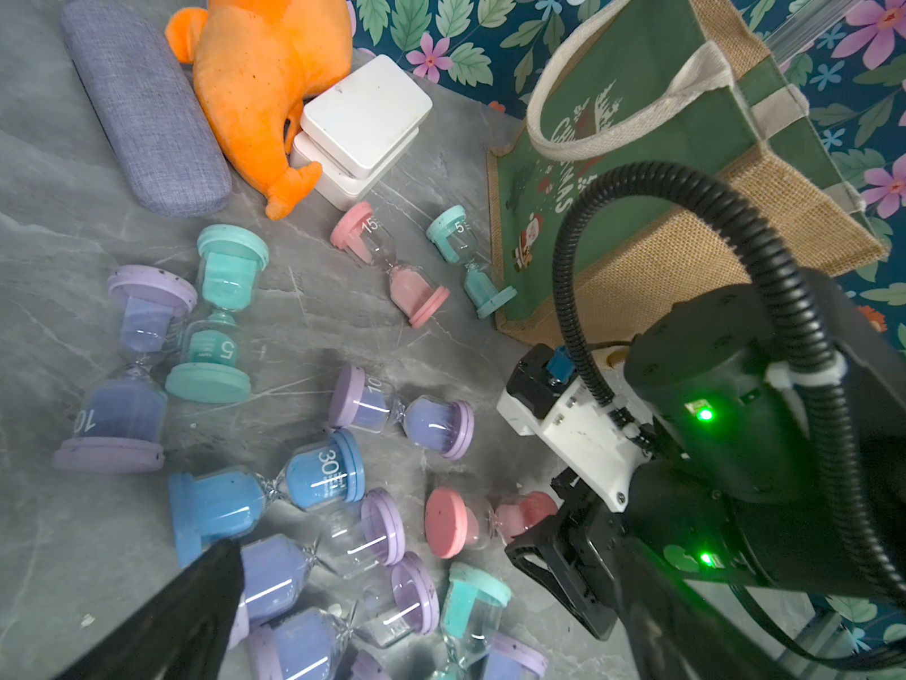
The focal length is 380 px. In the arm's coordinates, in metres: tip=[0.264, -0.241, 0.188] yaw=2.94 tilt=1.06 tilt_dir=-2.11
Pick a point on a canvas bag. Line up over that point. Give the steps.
Canvas bag: pixel (669, 86)
Where the gripper would land: (296, 561)
Gap right in the picture ≈ 0.155 m
Gap up in the picture ≈ 0.259 m
Picture right, in the arm's axes = (cos(yaw), sin(yaw)) = (cos(2.94), sin(2.94)) = (-0.980, 0.200)
Picture up, in the arm's axes = (-sin(yaw), cos(yaw)) = (-0.200, -0.980)
Move = gap right × picture right + gap up × picture up = 0.155 × (-0.980, 0.200) + 0.259 × (-0.200, -0.980) = (-0.204, -0.223) m
Goal = tip + move = (0.264, -0.241) + (-0.204, -0.223) = (0.060, -0.464) m
Distance to move = √((-0.204)² + (-0.223)²) = 0.302 m
Lined up before moving (within 0.02 m)? 0.302 ≥ 0.02, so no
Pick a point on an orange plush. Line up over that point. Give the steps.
Orange plush: pixel (265, 52)
Where the gripper would land: (296, 561)
Gap right in the picture ≈ -0.084 m
Gap up in the picture ≈ 0.308 m
Picture right, in the arm's axes = (cos(yaw), sin(yaw)) = (cos(2.94), sin(2.94)) = (-0.980, 0.200)
Picture up, in the arm's axes = (-sin(yaw), cos(yaw)) = (-0.200, -0.980)
Move = gap right × picture right + gap up × picture up = -0.084 × (-0.980, 0.200) + 0.308 × (-0.200, -0.980) = (0.021, -0.319) m
Goal = tip + move = (0.264, -0.241) + (0.021, -0.319) = (0.285, -0.560) m
Distance to move = √(0.021² + (-0.319)²) = 0.320 m
Lined up before moving (within 0.02 m)? 0.320 ≥ 0.02, so no
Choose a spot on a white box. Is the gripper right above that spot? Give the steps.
White box: pixel (359, 119)
Where the gripper would land: (296, 561)
Gap right in the picture ≈ -0.008 m, after correcting for the viewing angle (in raw pixels, the point is right of the landing spot)
Gap up in the picture ≈ 0.307 m
Picture right, in the arm's axes = (cos(yaw), sin(yaw)) = (cos(2.94), sin(2.94)) = (-0.980, 0.200)
Picture up, in the arm's axes = (-sin(yaw), cos(yaw)) = (-0.200, -0.980)
Move = gap right × picture right + gap up × picture up = -0.008 × (-0.980, 0.200) + 0.307 × (-0.200, -0.980) = (-0.054, -0.302) m
Goal = tip + move = (0.264, -0.241) + (-0.054, -0.302) = (0.210, -0.543) m
Distance to move = √((-0.054)² + (-0.302)²) = 0.307 m
Lined up (within 0.02 m)? 0.307 ≥ 0.02, so no
